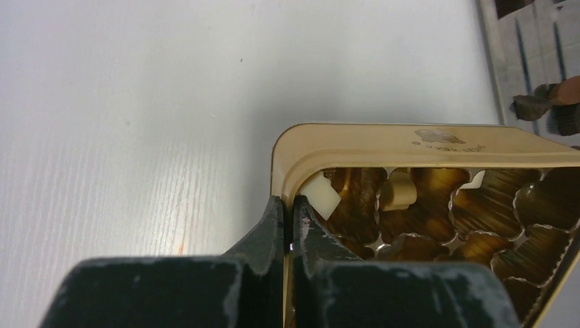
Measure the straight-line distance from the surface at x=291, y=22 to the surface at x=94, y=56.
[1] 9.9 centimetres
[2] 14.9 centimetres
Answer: [2]
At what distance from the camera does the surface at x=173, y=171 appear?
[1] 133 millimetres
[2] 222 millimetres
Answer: [2]
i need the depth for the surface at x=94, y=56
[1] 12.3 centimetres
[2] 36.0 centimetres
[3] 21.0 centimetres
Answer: [3]
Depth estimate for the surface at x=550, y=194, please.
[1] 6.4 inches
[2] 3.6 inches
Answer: [1]
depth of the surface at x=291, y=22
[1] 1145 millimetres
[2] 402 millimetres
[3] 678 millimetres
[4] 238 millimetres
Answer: [4]
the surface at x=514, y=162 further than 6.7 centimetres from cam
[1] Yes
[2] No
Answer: [1]
